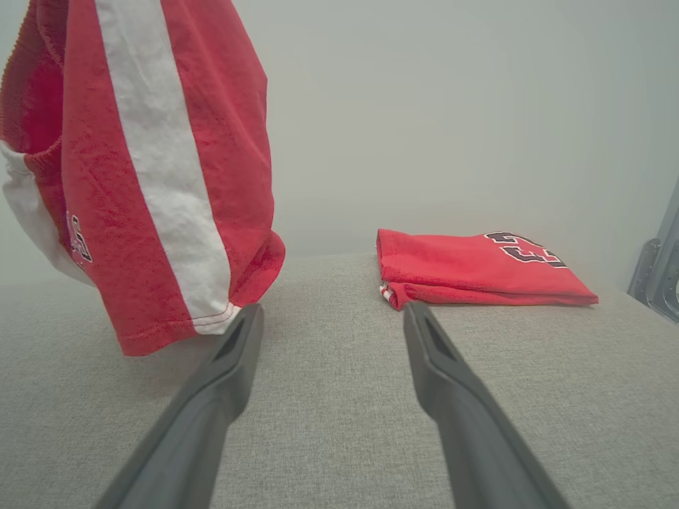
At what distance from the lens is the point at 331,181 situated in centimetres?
73.0

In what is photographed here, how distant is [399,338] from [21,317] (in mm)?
418

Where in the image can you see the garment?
(159, 177)

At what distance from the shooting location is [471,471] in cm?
5.9

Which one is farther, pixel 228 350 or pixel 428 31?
pixel 428 31

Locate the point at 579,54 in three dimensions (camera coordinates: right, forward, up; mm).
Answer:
(426, 641, 356)

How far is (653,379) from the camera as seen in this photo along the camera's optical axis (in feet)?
0.803

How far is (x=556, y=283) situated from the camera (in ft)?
1.122

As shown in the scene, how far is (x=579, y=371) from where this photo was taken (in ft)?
0.834

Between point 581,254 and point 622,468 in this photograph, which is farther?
point 581,254

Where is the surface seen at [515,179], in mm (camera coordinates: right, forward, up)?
(356, 729, 152)

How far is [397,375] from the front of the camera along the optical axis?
25.5cm

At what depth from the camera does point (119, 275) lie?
8.24 inches

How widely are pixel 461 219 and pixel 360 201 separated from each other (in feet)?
0.726

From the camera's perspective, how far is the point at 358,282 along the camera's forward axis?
0.399m

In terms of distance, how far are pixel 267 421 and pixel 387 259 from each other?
0.235m

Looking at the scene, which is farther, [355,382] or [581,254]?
[581,254]

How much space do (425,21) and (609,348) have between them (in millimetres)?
589
